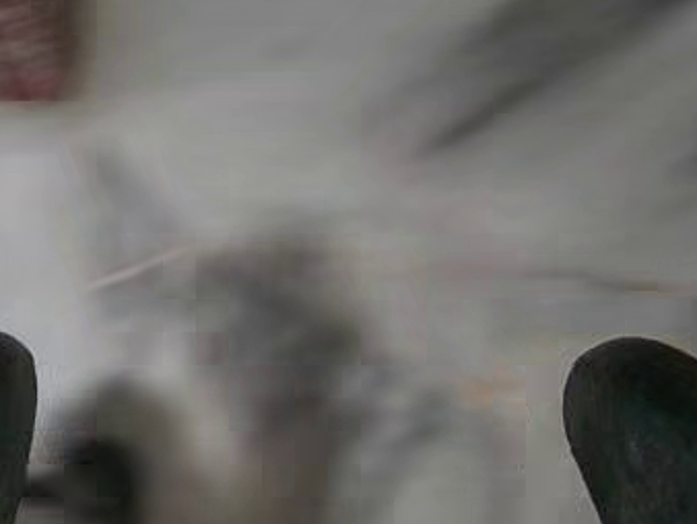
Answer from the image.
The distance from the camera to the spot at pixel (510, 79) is 85.5 cm.
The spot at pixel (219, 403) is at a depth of 62.5 cm.
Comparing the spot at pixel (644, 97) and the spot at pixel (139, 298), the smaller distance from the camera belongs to the spot at pixel (139, 298).
